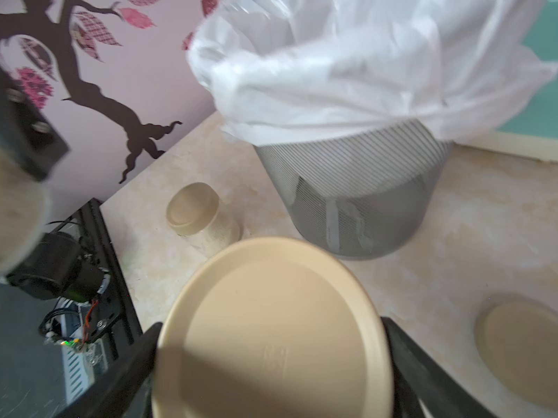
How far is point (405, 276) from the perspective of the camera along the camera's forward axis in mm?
322

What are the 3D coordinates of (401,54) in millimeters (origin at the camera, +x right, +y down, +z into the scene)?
(59, -70, 112)

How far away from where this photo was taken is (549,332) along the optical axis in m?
0.241

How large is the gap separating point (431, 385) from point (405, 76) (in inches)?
4.89

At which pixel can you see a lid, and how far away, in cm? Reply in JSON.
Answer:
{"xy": [272, 300], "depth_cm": 9.2}

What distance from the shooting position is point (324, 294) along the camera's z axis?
0.297 feet

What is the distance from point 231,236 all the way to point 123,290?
9.64 inches

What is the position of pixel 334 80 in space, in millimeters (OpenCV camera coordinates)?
(30, -64, 123)

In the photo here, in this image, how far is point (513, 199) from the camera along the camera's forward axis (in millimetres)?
333

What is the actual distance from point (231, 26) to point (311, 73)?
0.470ft

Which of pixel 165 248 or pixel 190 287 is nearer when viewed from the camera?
pixel 190 287

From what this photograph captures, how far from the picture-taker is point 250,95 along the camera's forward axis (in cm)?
15.1

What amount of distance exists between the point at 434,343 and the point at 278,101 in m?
0.302

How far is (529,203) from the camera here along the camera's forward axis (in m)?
0.325

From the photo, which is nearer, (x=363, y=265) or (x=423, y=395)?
(x=423, y=395)

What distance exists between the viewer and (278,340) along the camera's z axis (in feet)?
0.284

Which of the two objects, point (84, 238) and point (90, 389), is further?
point (84, 238)

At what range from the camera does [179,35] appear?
622 millimetres
